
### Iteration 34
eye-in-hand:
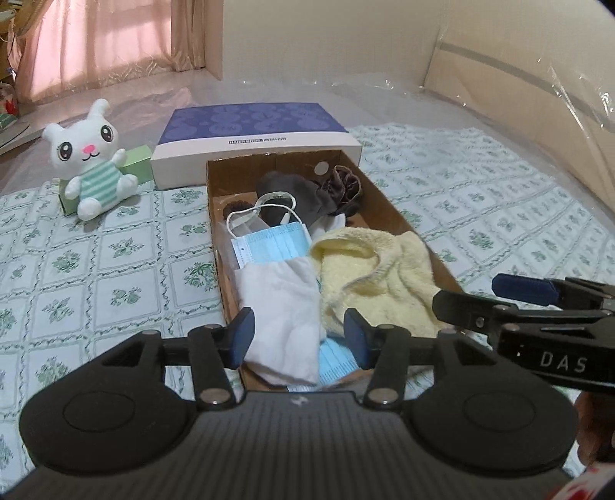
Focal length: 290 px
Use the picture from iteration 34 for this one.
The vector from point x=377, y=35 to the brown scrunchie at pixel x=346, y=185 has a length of 132.0 cm.

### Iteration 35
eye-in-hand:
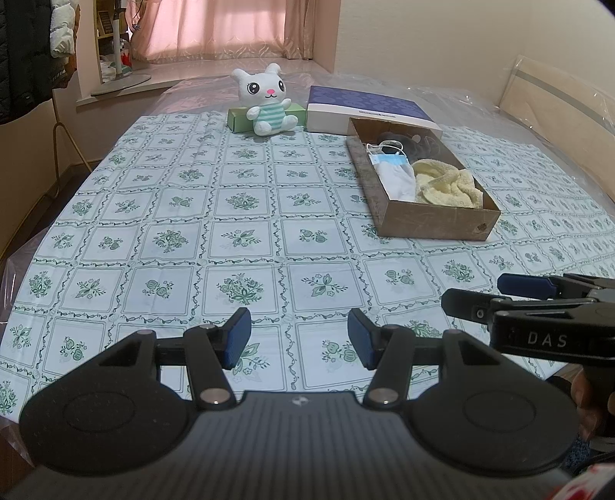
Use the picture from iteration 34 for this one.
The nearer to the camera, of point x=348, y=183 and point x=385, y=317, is point x=385, y=317.
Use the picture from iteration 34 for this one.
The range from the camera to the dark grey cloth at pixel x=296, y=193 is 36.0 cm.
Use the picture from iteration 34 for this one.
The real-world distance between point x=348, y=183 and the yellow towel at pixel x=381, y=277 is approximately 18.4 cm.
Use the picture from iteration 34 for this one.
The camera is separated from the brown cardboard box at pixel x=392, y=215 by 34.1 cm.
